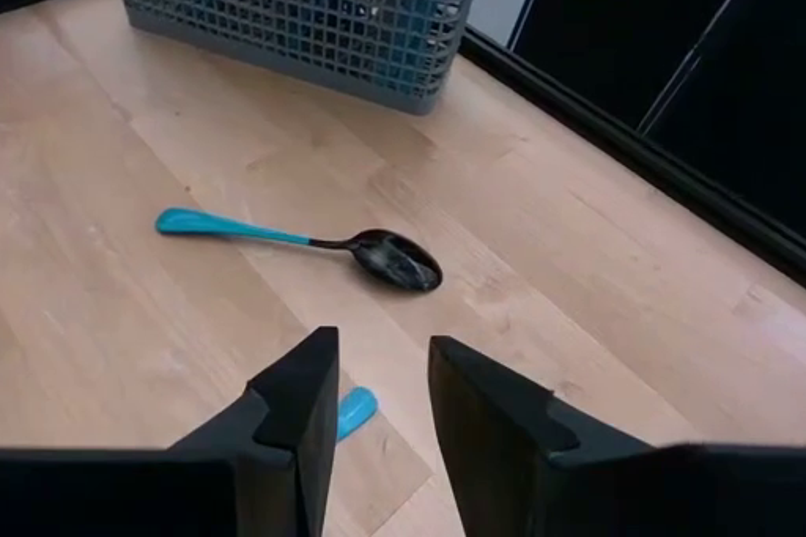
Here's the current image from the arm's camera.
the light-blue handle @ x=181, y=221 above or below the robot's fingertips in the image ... Above.
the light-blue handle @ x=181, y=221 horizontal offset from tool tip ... Left by 11.9 cm.
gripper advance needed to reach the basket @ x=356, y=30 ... 34.5 cm.
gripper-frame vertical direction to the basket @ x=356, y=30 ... Up.
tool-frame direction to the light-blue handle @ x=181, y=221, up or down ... Down.
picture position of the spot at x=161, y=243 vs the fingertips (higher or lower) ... Higher.
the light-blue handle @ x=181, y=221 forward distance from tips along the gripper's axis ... 23.9 cm.
